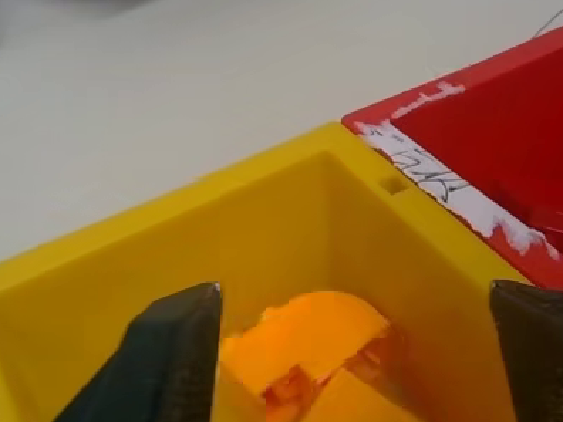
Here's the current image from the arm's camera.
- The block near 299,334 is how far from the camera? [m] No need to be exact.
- That's 0.17 m.
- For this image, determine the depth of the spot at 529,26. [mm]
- Looks like 358 mm.
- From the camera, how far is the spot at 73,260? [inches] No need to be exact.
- I'd estimate 5 in.
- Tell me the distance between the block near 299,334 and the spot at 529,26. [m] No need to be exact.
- Around 0.29 m.
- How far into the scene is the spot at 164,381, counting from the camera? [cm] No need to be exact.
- Its depth is about 7 cm.
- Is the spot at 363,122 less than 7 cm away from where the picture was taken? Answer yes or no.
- No.
